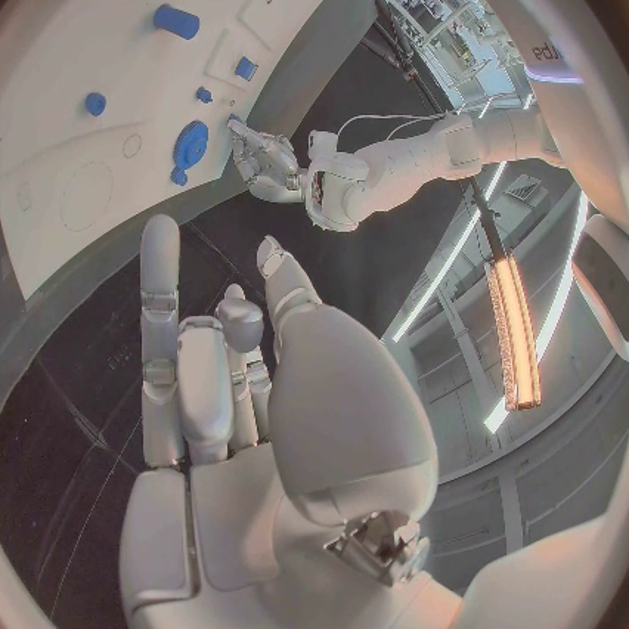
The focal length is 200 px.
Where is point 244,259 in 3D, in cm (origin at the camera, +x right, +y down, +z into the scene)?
(-39.6, -25.6, 107.4)

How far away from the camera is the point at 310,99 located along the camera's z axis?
1.781ft

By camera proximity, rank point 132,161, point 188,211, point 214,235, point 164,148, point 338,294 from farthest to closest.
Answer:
point 338,294 → point 214,235 → point 188,211 → point 164,148 → point 132,161

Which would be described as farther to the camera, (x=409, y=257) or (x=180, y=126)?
(x=409, y=257)

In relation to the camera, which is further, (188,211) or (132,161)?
(188,211)

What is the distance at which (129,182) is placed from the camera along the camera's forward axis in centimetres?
15.0

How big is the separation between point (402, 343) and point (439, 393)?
0.77 m

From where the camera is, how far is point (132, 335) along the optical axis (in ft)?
1.85

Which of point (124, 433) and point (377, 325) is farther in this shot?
point (377, 325)

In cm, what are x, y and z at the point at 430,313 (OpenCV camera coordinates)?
(184.3, -2.1, 290.1)

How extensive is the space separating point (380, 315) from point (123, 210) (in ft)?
4.39

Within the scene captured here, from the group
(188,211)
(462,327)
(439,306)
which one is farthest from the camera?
(439,306)

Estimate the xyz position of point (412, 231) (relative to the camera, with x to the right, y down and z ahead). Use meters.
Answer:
(0.629, -0.423, 1.157)

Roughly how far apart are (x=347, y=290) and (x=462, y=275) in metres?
3.23

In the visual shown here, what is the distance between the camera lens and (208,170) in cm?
31.8

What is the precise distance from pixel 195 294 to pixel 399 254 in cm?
116.8

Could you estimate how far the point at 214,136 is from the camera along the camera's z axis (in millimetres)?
261

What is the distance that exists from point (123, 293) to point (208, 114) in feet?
2.39

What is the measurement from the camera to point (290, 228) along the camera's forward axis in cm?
106.1

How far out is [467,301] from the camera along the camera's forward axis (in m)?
2.60

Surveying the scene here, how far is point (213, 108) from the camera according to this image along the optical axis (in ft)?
0.68

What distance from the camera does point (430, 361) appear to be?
254.9 centimetres

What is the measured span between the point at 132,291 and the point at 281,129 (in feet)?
2.51
